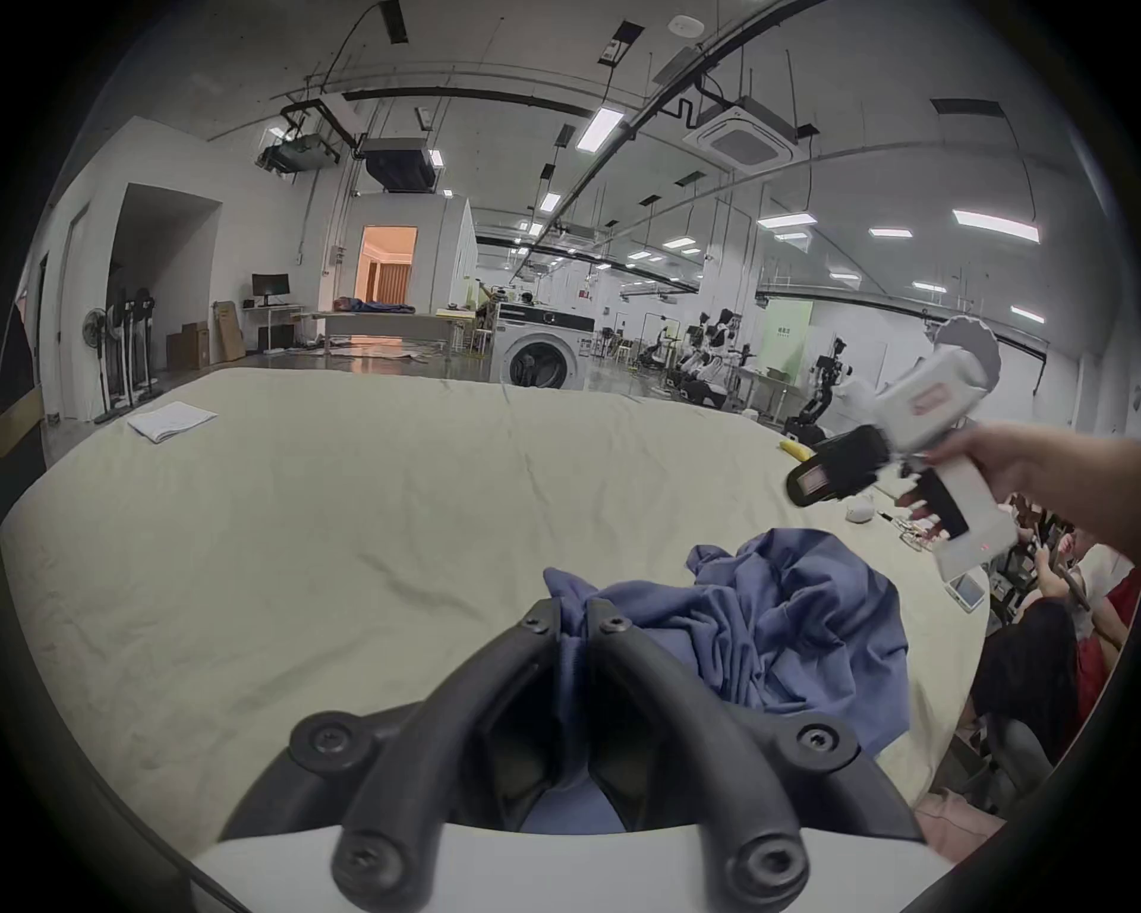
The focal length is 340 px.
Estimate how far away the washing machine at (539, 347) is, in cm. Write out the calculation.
Real span ~ 57.9 cm
Endpoints: (494, 341), (589, 355)
Span in the image = sqrt((589 - 494)**2 + (355 - 341)**2) = 96 px
Depth = focal length * real span / span in the image = 340 * 57.9 / 96 = 205.1 cm
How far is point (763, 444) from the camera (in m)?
0.876
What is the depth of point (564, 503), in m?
0.406
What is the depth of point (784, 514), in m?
0.484
